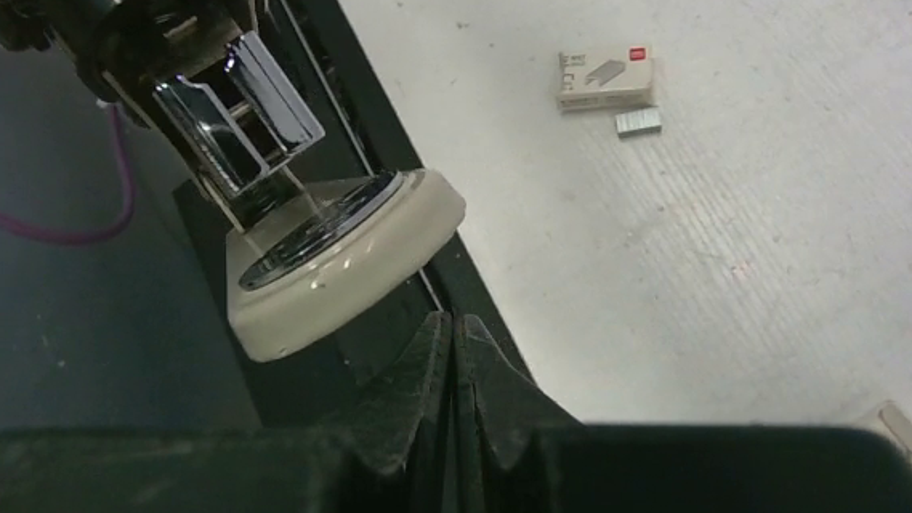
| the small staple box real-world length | 5.0 centimeters |
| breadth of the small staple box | 3.4 centimeters |
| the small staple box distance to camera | 35.2 centimeters |
